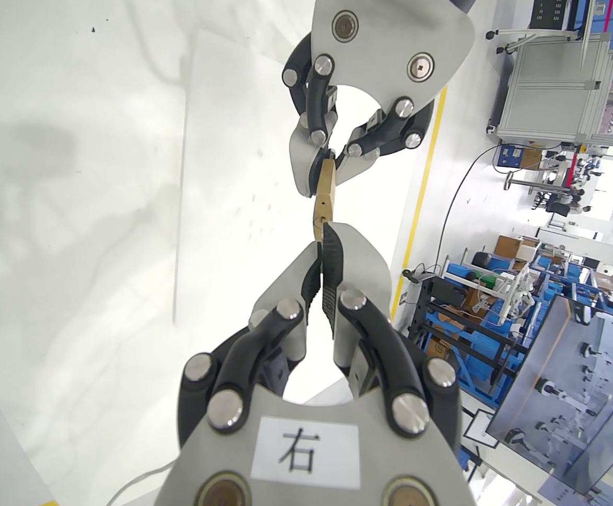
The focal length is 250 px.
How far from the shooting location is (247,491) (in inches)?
1.82

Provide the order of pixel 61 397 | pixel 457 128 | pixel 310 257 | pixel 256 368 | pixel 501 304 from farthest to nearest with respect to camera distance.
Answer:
pixel 501 304 > pixel 457 128 > pixel 61 397 > pixel 310 257 > pixel 256 368

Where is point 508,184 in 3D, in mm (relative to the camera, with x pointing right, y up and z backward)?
(3232, 1089, -3778)

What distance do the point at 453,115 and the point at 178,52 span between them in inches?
98.09

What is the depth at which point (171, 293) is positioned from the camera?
26.7cm

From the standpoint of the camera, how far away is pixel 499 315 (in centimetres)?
248.3

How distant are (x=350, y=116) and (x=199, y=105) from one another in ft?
0.668

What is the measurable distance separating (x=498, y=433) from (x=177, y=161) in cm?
287.4

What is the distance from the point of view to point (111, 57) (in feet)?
0.559

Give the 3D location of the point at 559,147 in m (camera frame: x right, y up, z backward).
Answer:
(2.751, 1.136, -2.455)

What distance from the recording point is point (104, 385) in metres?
0.257

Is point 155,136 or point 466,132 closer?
point 155,136

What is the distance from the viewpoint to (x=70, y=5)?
5.65 inches

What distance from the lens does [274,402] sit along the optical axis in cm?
6.4

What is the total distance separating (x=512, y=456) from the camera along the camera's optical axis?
236.9cm

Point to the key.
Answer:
[318,232]

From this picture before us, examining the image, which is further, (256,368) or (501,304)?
(501,304)

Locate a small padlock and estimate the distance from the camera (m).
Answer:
[328, 187], 0.135 m

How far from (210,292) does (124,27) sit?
255 mm
